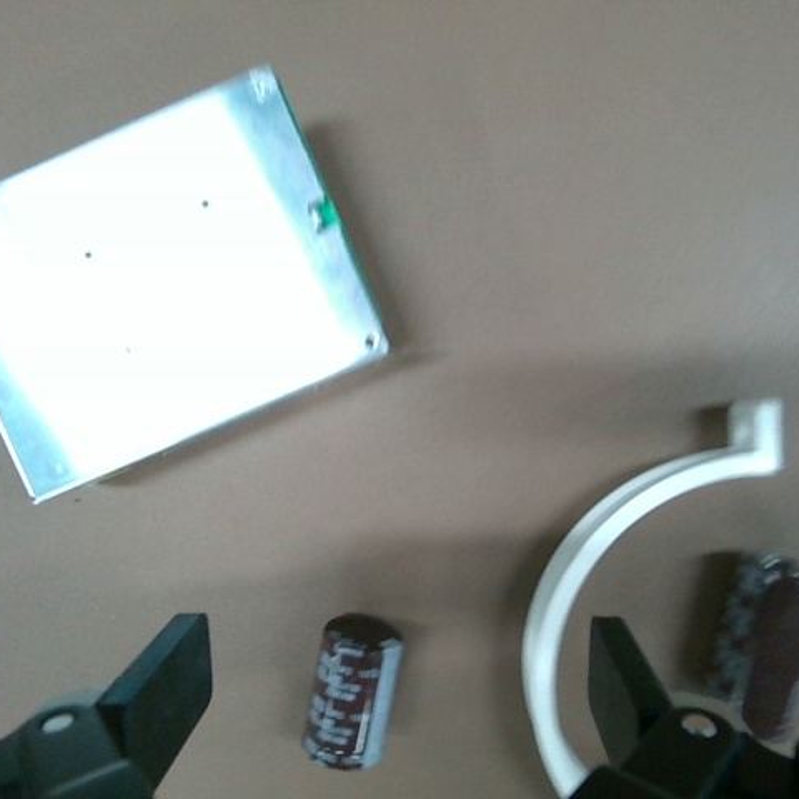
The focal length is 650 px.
Q: Quick check: width of the capacitor at (352, 693)? Use inches. No need to be exact. Tell me briefly.
A: Approximately 1 in.
